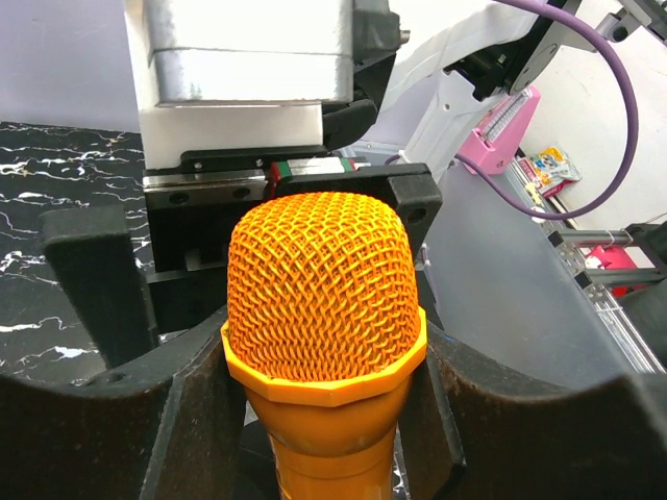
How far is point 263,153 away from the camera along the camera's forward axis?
0.446 ft

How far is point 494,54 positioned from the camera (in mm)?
382

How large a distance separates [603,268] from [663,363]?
0.212m

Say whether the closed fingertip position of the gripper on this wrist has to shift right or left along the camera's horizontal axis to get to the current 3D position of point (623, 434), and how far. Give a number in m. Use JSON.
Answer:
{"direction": "right", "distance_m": 0.025}

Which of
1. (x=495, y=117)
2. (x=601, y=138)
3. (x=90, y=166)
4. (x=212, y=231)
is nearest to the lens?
(x=212, y=231)

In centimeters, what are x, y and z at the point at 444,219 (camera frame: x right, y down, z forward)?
(23.9, -6.9, 82.2)

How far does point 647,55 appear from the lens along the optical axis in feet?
6.267

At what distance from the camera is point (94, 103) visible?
0.656m

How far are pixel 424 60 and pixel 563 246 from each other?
0.761 m

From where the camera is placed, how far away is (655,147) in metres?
1.912

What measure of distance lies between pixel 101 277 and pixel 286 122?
2.95 inches

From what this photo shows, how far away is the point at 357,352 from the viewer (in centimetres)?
9.2

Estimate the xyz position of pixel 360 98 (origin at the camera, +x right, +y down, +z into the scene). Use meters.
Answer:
(0.020, -0.090, 0.236)

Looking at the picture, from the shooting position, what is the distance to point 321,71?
0.281ft

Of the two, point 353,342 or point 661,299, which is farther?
point 661,299

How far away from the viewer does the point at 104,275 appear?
114mm

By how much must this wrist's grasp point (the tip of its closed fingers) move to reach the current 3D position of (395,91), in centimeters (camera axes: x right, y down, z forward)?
(5.0, -13.0, 13.0)

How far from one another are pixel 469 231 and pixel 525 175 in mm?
347

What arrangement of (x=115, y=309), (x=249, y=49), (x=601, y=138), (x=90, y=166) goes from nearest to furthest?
(x=249, y=49)
(x=115, y=309)
(x=90, y=166)
(x=601, y=138)

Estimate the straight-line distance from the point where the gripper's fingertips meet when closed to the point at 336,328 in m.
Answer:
0.067

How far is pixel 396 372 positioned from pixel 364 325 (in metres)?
0.011

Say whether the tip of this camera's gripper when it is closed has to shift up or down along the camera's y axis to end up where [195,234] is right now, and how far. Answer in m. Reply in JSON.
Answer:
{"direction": "up", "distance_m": 0.025}

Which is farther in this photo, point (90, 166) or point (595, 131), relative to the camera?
point (595, 131)

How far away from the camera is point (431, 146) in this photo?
19.36 inches

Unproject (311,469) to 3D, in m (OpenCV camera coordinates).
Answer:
(-0.003, 0.050, 0.094)

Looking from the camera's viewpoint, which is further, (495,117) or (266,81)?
(495,117)
